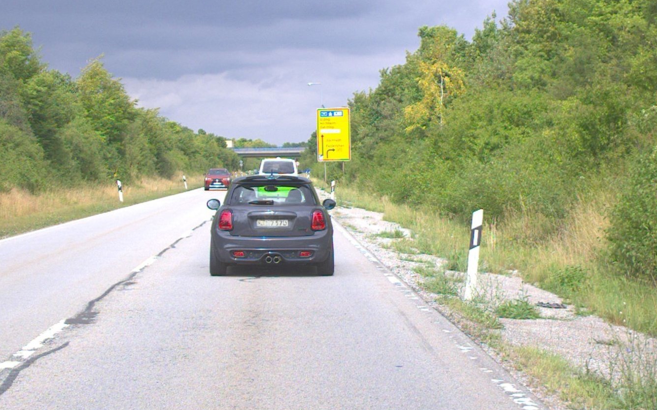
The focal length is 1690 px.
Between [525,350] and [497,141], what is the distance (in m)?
32.7

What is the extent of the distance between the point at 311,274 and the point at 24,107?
2039 inches

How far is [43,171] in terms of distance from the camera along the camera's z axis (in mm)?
67511

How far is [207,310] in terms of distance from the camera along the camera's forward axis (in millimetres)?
17817

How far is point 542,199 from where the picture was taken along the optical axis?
34738mm

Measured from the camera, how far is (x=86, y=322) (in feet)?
54.0

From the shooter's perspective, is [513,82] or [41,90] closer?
[513,82]

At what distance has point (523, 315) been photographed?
715 inches

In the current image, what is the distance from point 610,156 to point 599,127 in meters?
0.79

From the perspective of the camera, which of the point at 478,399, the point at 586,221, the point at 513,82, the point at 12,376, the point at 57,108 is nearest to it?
the point at 478,399

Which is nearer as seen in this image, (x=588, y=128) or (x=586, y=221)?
(x=586, y=221)

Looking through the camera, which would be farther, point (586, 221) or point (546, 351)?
point (586, 221)

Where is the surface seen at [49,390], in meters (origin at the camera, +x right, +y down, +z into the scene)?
(-1.90, 1.25, 11.47)

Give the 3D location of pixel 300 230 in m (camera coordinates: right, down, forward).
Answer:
(-0.36, 0.33, 22.23)

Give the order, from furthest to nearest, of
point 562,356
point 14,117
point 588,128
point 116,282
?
point 14,117
point 588,128
point 116,282
point 562,356

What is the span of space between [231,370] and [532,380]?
2.22m

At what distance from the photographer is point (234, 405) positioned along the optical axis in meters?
10.7

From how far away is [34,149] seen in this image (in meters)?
70.4

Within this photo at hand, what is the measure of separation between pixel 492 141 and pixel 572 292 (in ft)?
80.9

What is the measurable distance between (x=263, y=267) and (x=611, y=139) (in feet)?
48.5

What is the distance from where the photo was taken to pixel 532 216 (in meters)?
37.0

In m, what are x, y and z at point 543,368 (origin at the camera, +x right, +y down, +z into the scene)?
(1.62, 1.23, 12.77)

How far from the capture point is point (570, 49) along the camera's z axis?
172 ft
